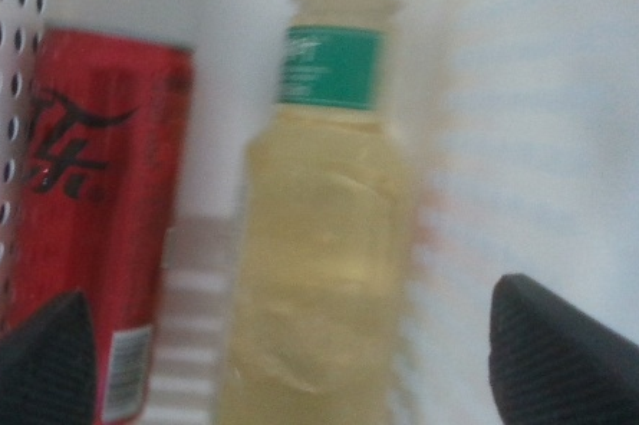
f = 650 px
**Does the hand's line of travel pass the red cola can at a distance of 2 inches or less? Answer yes or no.**
no

**Forward distance along the tool axis, fingertips to the red cola can (inches)? Round it.**
4 inches

